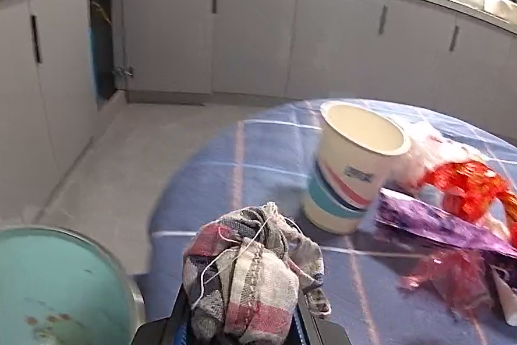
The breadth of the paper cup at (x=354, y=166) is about 5.6 cm.
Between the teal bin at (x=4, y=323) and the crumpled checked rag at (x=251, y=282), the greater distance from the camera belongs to the teal bin.
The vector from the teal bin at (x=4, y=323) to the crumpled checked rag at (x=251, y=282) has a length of 33.6 cm.
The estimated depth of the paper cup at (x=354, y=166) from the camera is 23.4 cm.
